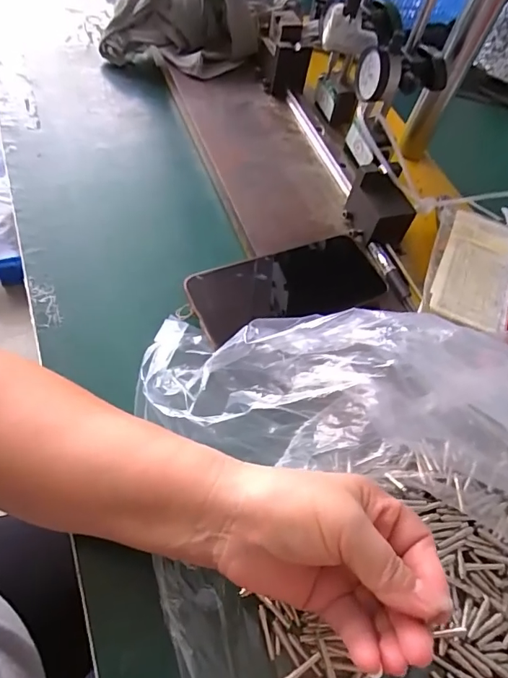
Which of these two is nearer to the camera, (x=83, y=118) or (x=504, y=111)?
(x=83, y=118)

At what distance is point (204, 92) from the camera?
559 millimetres

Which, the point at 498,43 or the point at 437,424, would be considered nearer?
the point at 437,424

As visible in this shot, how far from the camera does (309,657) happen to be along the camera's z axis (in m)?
0.259

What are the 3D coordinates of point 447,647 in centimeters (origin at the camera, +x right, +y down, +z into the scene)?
(11.8, 18.9, 27.2)

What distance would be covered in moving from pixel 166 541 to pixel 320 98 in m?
0.499

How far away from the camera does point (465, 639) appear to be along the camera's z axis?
10.80 inches

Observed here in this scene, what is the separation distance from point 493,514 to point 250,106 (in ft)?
1.551

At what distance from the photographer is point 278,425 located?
0.341 meters

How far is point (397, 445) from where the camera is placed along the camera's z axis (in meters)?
0.342

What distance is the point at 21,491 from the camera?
256mm

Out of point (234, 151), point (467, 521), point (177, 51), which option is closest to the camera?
point (467, 521)

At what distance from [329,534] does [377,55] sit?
368mm

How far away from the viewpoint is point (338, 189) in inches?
19.22

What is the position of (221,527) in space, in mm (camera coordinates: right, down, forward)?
(-17, 96, 231)

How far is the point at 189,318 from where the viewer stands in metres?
0.381

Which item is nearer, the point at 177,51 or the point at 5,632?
the point at 5,632

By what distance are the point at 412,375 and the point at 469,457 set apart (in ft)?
0.248

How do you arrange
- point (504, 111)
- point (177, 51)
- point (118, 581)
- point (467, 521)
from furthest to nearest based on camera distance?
point (504, 111), point (177, 51), point (467, 521), point (118, 581)

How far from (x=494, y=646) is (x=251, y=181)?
0.432m

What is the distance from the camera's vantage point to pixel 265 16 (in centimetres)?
60.3

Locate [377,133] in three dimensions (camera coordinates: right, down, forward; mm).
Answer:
(122, -201, 487)

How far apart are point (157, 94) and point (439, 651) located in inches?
24.28
